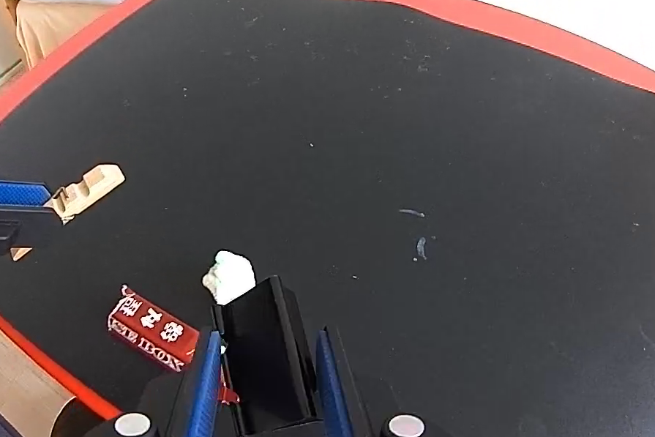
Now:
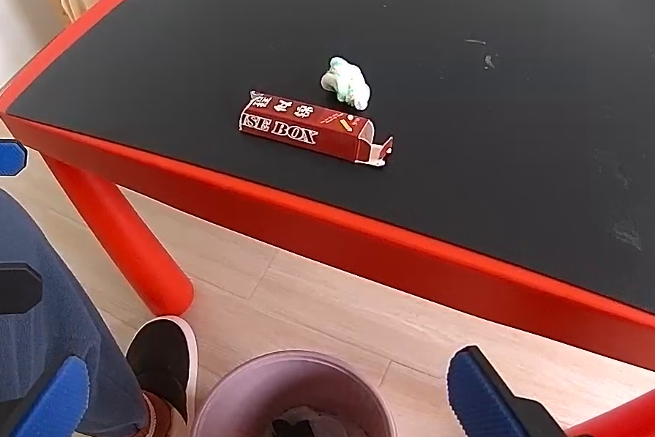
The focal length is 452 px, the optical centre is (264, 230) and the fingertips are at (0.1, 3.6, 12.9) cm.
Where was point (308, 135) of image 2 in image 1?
[173, 362]
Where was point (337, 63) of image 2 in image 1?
[222, 260]
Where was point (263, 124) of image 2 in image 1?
[130, 335]
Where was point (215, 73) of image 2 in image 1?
[104, 234]
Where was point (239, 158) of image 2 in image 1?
[105, 368]
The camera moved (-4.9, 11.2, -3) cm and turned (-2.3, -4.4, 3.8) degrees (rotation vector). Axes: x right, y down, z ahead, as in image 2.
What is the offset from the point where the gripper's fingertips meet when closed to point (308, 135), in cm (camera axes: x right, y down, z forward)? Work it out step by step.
In image 1: (173, 362)
Lens distortion: small
Corrected for the turn = (173, 362) rotated by (2.3, 4.4, -3.8) degrees = (218, 346)
Disparity in y = 346 - 135 = 211 px
Pixels from centre = 346 - 230 = 116 px
Depth = (focal length * move down - pixels from centre * move ahead) / disparity = (452 * 11.2 - 116 * (-3)) / 211 = (5062.4 - (-348)) / 211 = 5410.4 / 211 = 25.6 cm
Right of the camera = (x - centre x) * depth / focal length = (308 - 264) * 25.6 / 452 = 2.5 cm
Down from the camera = (y - centre y) * depth / focal length = (135 - 230) * 25.6 / 452 = -5.4 cm
From the fingertips = (right, down, depth) - fingertips = (2.5, -5.4, 25.6) - (0.1, 3.6, 12.9) = (2.4, -9.0, 12.7) cm
Between the fingers? no
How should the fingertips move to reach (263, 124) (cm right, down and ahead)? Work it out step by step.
In image 1: (130, 335)
Lens distortion: small
Corrected for the turn = (130, 335) rotated by (2.3, 4.4, -3.8) degrees = (174, 322)
Disparity in y = 322 - 124 = 198 px
Pixels from centre = 322 - 230 = 92 px
Depth = (focal length * move down - pixels from centre * move ahead) / disparity = (452 * 11.2 - 92 * (-3)) / 198 = (5062.4 - (-276)) / 198 = 5338.4 / 198 = 27.0 cm
Right of the camera ≈ 0.0 cm
Down from the camera ≈ -6.5 cm
From the fingertips = (right, down, depth) - fingertips = (0.0, -6.5, 27.0) - (0.1, 3.6, 12.9) = (-0.1, -10.1, 14.1) cm
Between the fingers? no
